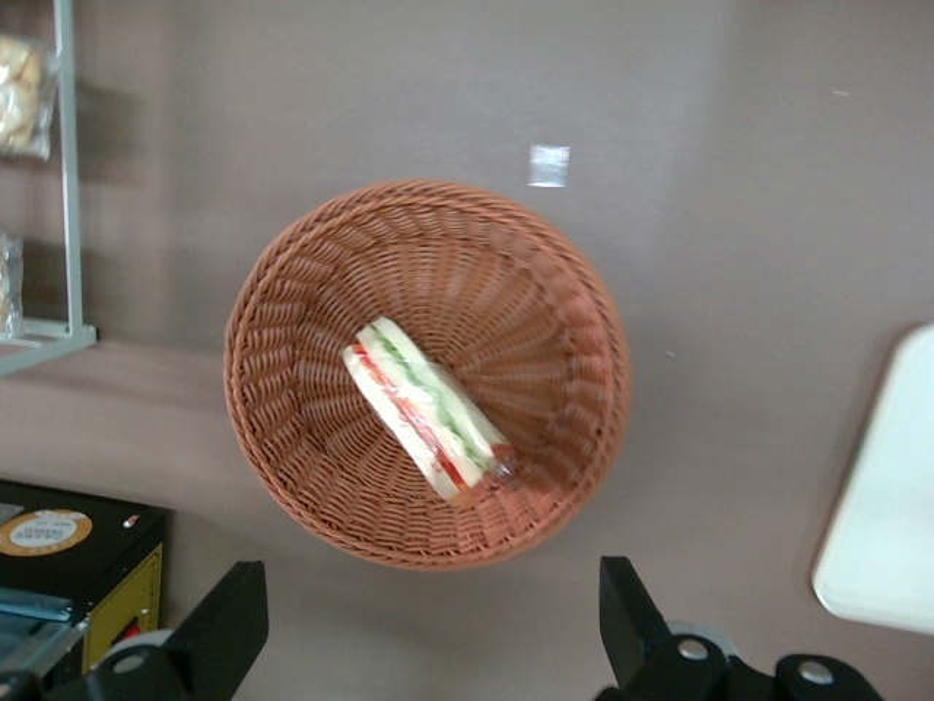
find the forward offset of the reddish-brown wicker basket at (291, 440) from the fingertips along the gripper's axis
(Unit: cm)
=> 28.6 centimeters
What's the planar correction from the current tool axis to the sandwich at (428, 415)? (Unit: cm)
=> left 1.5 centimeters and down 2.0 centimeters
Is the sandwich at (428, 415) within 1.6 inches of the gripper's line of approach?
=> yes
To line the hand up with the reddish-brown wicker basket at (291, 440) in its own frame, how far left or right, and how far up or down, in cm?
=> left 13.1 centimeters and down 6.1 centimeters
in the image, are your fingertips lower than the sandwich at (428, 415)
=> yes
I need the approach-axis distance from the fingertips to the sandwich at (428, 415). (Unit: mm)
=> 212 millimeters
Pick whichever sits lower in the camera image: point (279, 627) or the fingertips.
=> point (279, 627)
